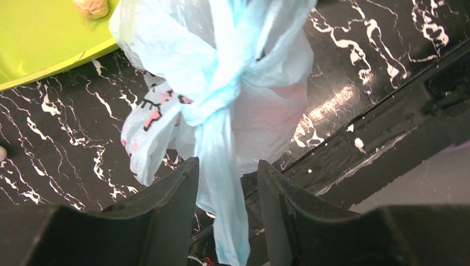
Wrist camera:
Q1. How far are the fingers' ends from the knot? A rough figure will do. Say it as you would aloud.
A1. Four centimetres.

